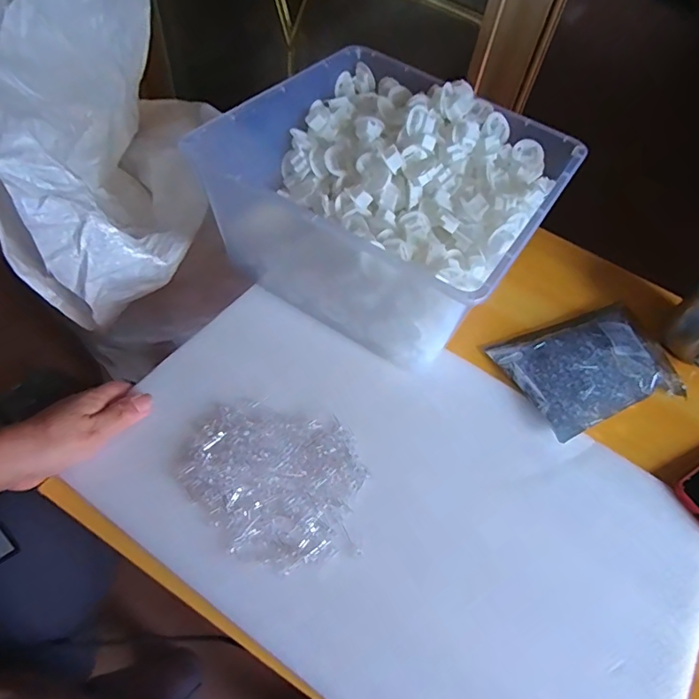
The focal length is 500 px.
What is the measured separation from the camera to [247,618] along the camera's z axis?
362mm

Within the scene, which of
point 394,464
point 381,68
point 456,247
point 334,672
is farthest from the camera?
point 381,68

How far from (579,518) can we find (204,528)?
12.47 inches

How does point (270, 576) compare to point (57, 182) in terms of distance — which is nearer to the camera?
point (270, 576)

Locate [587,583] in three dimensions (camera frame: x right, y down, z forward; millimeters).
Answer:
(195, 192, 388)

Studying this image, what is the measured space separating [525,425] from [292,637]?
0.934 ft

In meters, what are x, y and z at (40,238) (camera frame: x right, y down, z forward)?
(-0.312, -0.111, 0.525)

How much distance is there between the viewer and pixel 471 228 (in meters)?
0.506

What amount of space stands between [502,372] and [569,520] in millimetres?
167

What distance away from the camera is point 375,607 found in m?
0.370

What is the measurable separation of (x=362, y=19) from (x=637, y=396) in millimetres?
1067

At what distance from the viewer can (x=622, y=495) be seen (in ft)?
1.427

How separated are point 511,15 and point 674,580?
70.2 centimetres

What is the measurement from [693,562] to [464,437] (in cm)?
22.2

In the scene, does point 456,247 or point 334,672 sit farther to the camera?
point 456,247

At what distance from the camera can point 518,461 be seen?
45.2 cm

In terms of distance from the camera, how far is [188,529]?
0.397 metres

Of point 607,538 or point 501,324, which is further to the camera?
point 501,324

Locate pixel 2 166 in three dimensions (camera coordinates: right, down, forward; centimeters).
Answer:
(-33.0, -17.3, 50.1)

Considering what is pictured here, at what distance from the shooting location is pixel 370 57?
0.599m

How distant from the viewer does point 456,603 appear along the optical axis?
14.77 inches

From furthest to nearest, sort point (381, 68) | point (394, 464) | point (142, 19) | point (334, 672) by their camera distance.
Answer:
point (142, 19), point (381, 68), point (394, 464), point (334, 672)

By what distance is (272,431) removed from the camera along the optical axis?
440 millimetres
